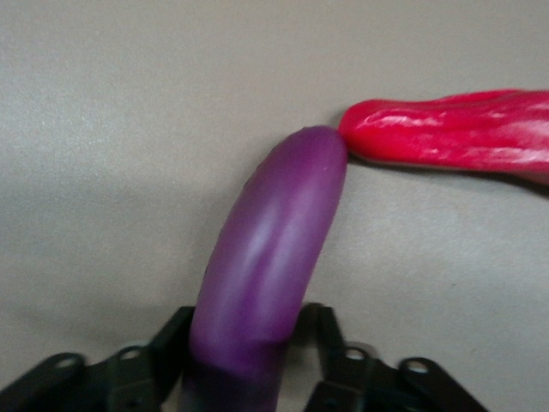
From the lens, the surface at <254, 181> is about 12.6 cm away.
Given the surface at <234, 254> and the surface at <119, 30>, the farther one from the lens is the surface at <119, 30>.
In camera coordinates, the surface at <308, 66> has a depth of 15.4 cm.
The surface at <153, 215> appears at a camera distance of 15.0 cm.
